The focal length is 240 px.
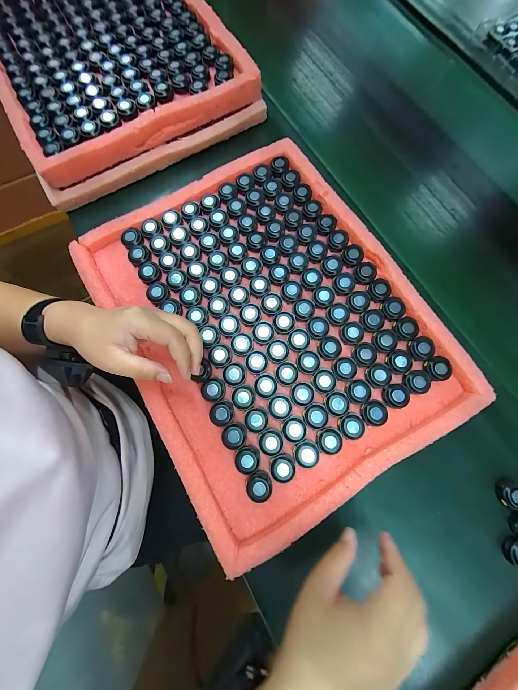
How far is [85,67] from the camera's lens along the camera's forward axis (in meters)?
0.391

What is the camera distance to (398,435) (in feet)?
0.939

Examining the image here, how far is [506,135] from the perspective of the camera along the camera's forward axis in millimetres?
498

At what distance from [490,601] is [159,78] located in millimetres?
835

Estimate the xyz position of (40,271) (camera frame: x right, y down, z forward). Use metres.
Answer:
(-0.455, -0.154, 0.496)

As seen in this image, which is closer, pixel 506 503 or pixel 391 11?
pixel 506 503

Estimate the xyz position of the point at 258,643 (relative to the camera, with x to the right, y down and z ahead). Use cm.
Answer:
(-0.1, 27.5, 21.9)

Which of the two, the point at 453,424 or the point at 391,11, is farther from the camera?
the point at 391,11

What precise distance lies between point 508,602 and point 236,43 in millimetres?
838

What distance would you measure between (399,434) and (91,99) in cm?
66.1

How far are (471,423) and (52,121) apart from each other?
0.740 metres

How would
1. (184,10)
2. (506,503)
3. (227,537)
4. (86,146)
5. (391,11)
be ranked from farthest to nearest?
(391,11), (184,10), (86,146), (506,503), (227,537)

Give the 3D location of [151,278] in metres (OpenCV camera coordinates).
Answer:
(-0.148, -0.092, 0.327)

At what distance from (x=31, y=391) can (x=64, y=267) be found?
15.72 inches

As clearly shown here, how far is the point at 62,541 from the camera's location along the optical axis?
0.199m

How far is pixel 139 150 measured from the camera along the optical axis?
37.5 centimetres

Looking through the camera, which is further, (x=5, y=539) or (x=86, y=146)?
(x=86, y=146)

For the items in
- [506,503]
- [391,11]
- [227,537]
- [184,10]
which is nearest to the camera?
[227,537]

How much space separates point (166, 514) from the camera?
419mm

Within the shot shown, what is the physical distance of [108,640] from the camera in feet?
2.796

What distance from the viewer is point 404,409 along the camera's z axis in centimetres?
29.4

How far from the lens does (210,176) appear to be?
353mm

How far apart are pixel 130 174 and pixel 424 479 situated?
0.612m
